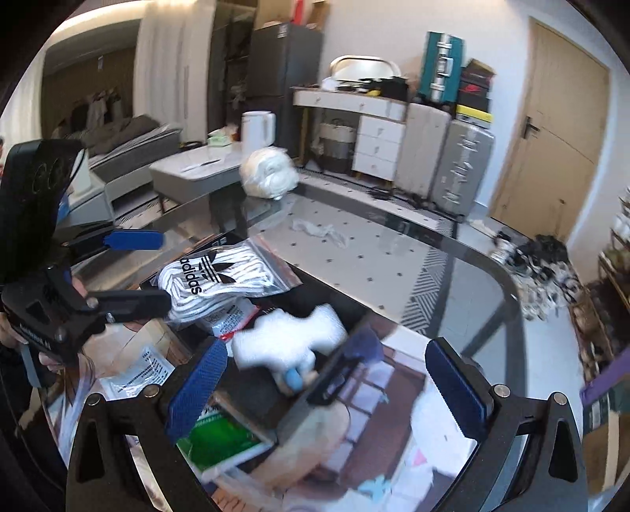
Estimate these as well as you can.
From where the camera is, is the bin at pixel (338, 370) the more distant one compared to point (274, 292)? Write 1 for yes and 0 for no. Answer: 0
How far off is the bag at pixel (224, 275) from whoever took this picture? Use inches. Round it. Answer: 7 inches
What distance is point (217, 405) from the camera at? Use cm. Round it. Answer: 17 centimeters
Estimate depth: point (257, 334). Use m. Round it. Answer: 0.16 meters
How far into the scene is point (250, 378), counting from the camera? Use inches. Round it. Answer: 8 inches
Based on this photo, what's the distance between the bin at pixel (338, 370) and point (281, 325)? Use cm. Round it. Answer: 5 centimeters
